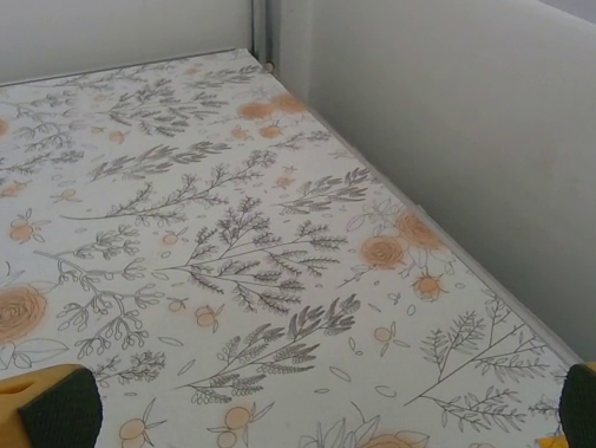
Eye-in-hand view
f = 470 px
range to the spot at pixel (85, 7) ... 491 mm
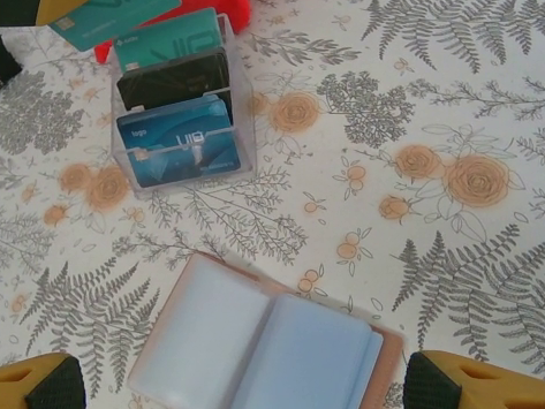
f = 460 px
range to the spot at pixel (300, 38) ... 412 mm
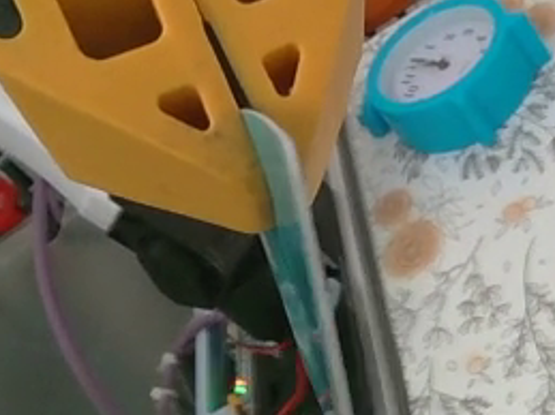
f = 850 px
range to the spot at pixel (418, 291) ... 477 mm
